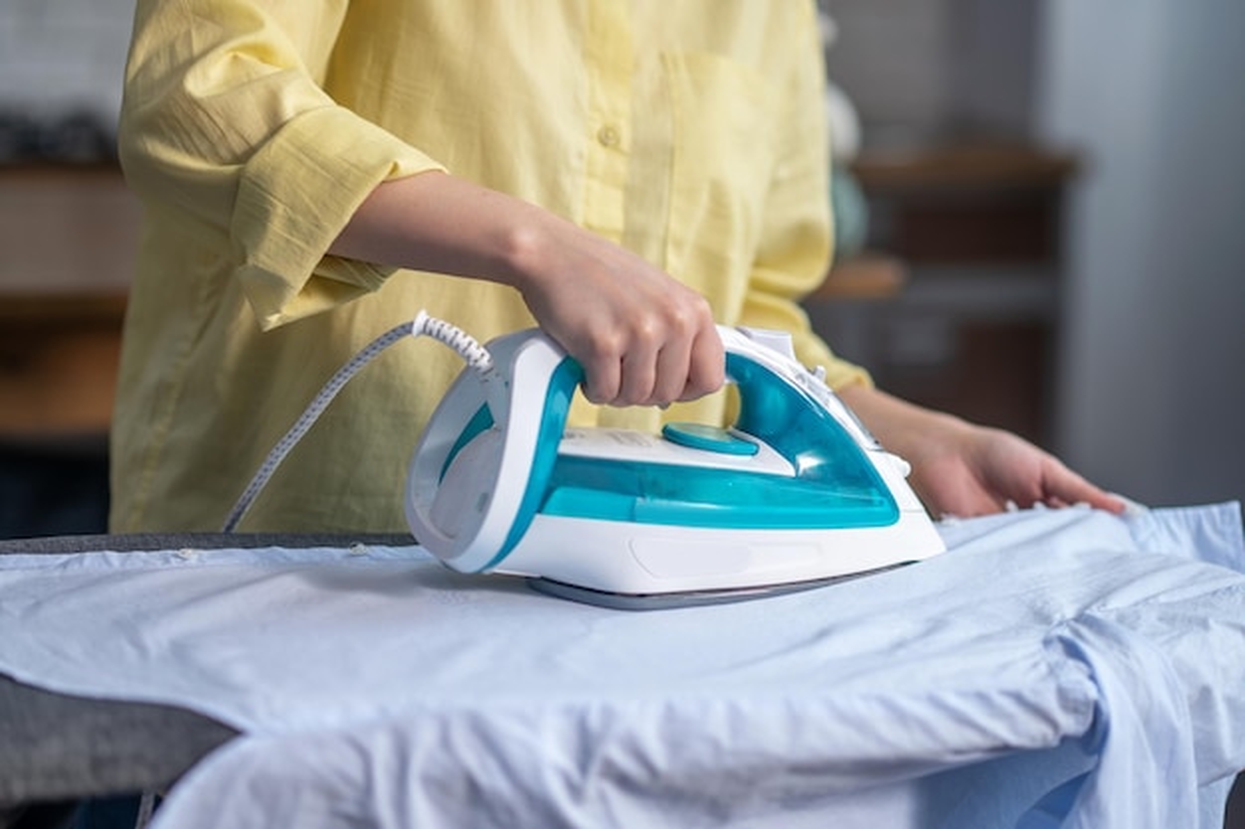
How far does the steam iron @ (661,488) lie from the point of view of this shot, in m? 1.37
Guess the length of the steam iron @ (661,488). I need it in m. 0.27
